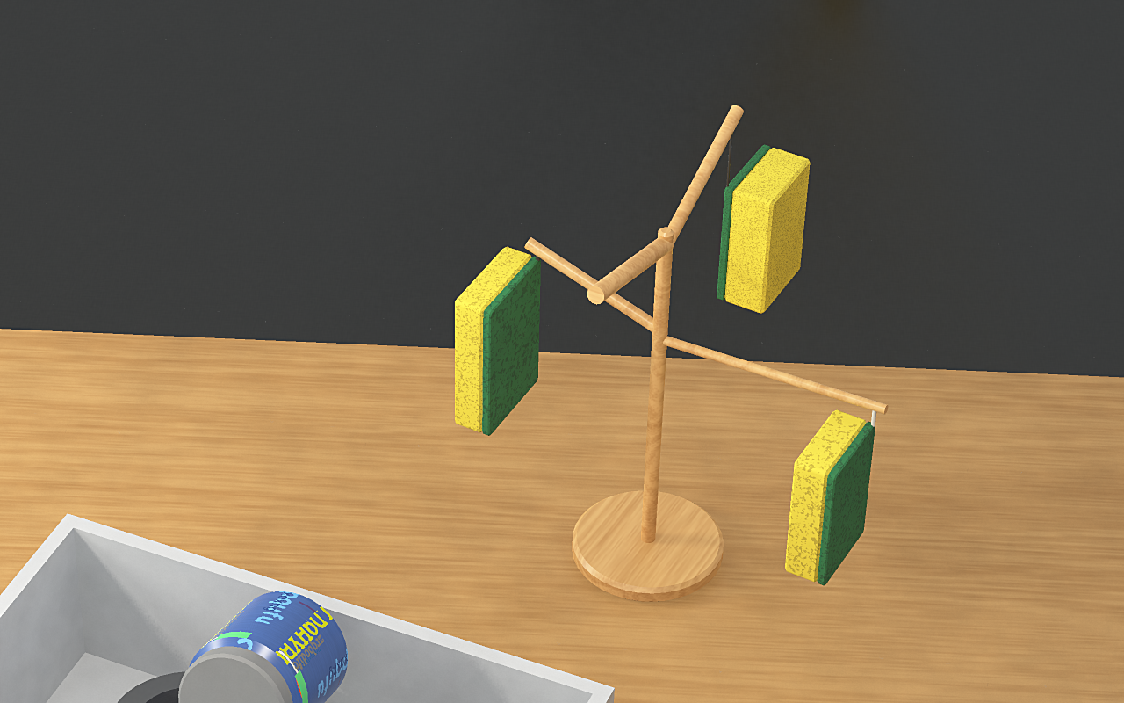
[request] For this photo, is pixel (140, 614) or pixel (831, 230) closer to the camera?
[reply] pixel (140, 614)
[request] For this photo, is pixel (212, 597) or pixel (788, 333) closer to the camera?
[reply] pixel (212, 597)
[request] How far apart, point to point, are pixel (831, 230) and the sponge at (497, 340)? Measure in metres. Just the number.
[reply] 2.01
